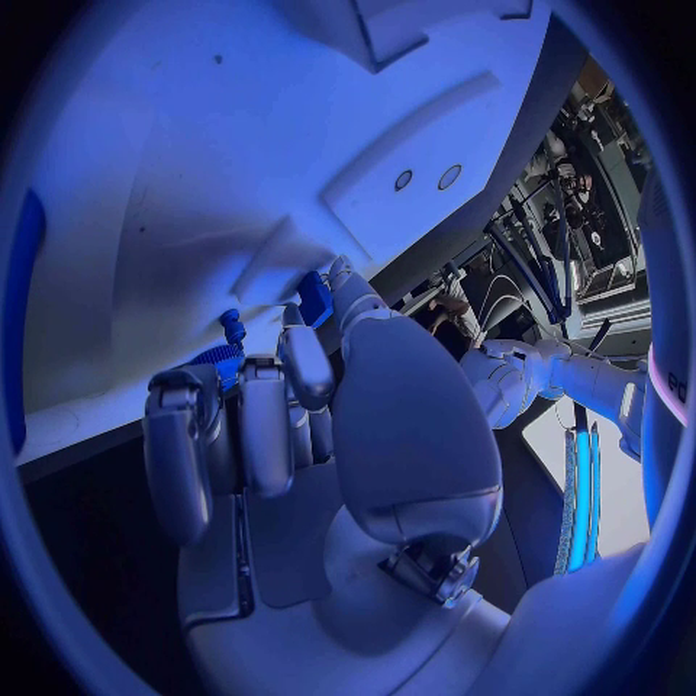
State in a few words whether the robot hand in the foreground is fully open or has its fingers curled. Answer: Fingers curled, partly closed
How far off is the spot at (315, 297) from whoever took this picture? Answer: about 122 mm
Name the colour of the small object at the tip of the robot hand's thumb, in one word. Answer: Blue
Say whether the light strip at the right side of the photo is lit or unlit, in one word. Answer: Lit
